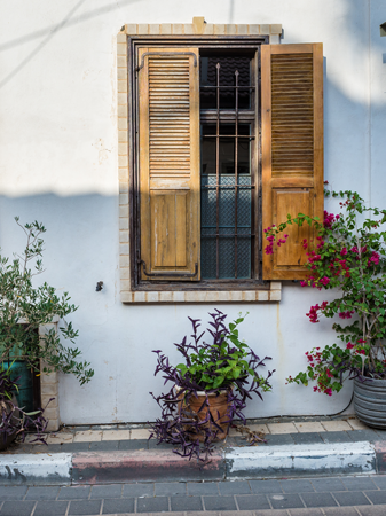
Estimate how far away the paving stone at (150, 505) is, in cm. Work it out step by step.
Opposite edges: (135, 505), (169, 503)
Real size: about 22.1 cm
Apparent size = sqrt((169 - 135)^2 + (505 - 503)^2) = 34 px
Focal length: about 530 px
Distance from the camera = focal length * real size / apparent size = 530 * 22.1 / 34 = 344.5 cm
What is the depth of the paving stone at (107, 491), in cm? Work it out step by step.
Opposite edges: (86, 496), (126, 492)
Real size: about 28.1 cm
Apparent size = sqrt((126 - 86)^2 + (496 - 492)^2) = 40 px
Distance from the camera = focal length * real size / apparent size = 530 * 28.1 / 40 = 372.3 cm
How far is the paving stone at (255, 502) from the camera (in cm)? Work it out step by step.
Opposite edges: (235, 501), (269, 500)
Real size: about 22.5 cm
Apparent size = sqrt((269 - 235)^2 + (501 - 500)^2) = 34 px
Distance from the camera = focal length * real size / apparent size = 530 * 22.5 / 34 = 350.7 cm
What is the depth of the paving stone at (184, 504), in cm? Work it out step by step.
Opposite edges: (170, 504), (201, 503)
Real size: about 20.4 cm
Apparent size = sqrt((201 - 170)^2 + (504 - 503)^2) = 31 px
Distance from the camera = focal length * real size / apparent size = 530 * 20.4 / 31 = 348.8 cm
